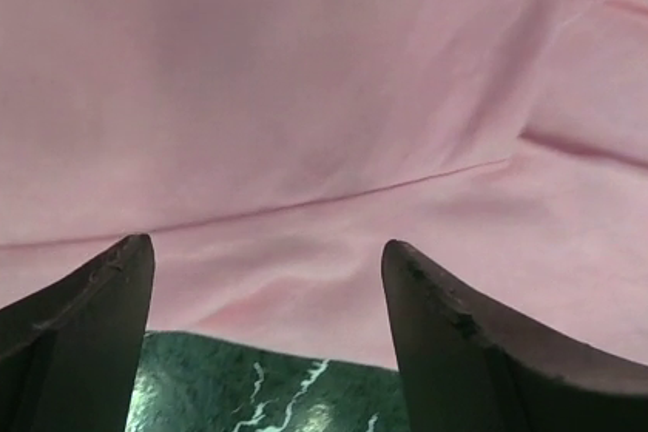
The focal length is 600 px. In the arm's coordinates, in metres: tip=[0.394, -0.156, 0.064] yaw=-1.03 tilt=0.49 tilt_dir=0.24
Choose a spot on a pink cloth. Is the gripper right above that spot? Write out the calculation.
Pink cloth: pixel (278, 37)
Spot straight below the gripper: (245, 172)
Error right in the image ≈ 0.010 m
Error up in the image ≈ 0.044 m
Image right, in the arm's axes = (cos(yaw), sin(yaw)) = (cos(-1.03), sin(-1.03)) = (0.515, -0.857)
Image up, in the arm's axes = (-sin(yaw), cos(yaw)) = (0.857, 0.515)
Move = error right × image right + error up × image up = 0.010 × (0.515, -0.857) + 0.044 × (0.857, 0.515) = (0.043, 0.014) m
Target = tip + move = (0.394, -0.156) + (0.043, 0.014) = (0.437, -0.142) m
Distance to move = √(0.043² + 0.014²) = 0.045 m
Lined up (within 0.02 m)? 0.045 ≥ 0.02, so no
